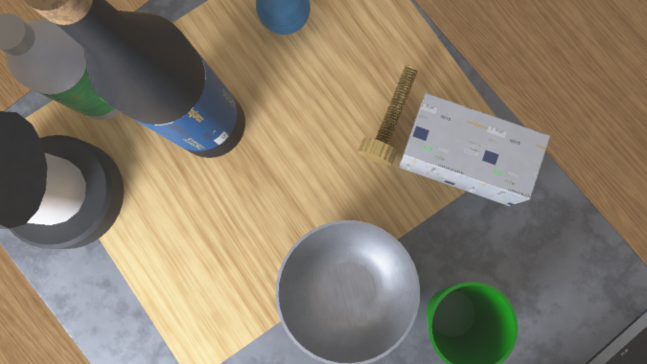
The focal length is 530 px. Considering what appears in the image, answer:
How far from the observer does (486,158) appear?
1.613 ft

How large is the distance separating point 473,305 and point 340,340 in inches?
5.57

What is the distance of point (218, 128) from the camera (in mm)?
509

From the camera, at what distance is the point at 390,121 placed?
549 mm

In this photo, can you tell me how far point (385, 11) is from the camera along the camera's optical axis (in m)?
0.593

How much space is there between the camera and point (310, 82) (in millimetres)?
588

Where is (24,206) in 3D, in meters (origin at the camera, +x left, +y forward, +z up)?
(0.230, 0.432, -0.019)

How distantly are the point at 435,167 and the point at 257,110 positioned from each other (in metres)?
0.208

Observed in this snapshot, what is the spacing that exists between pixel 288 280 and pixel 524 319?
249 millimetres

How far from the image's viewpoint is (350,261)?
55.5cm

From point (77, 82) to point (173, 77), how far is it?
0.164 m

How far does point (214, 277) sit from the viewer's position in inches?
22.34

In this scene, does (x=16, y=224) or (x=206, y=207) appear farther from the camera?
(x=206, y=207)

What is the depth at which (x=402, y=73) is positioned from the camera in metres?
0.564

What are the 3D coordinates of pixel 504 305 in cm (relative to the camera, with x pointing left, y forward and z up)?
(-15.6, 44.7, -10.6)
